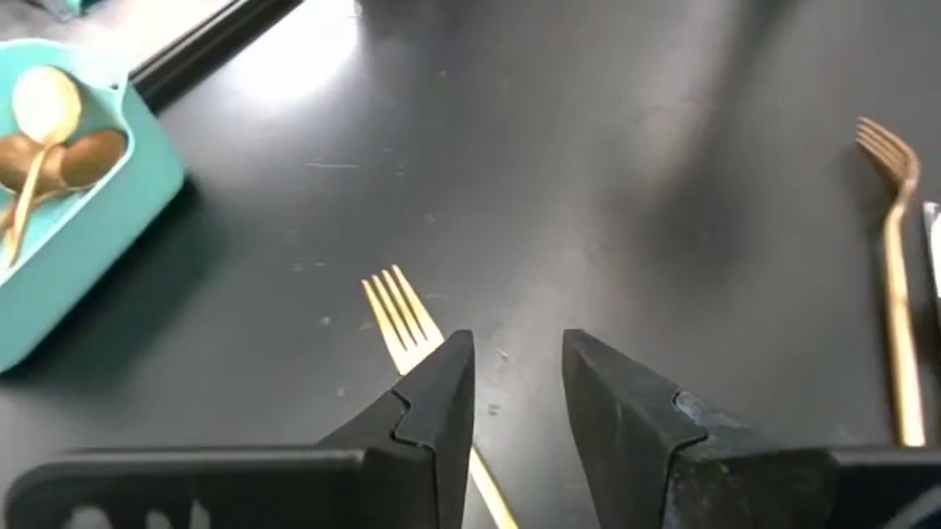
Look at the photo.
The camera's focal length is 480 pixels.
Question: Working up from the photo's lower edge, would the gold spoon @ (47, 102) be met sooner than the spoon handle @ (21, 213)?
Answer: no

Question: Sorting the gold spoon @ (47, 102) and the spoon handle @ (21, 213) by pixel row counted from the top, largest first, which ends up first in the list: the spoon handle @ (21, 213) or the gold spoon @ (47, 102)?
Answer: the spoon handle

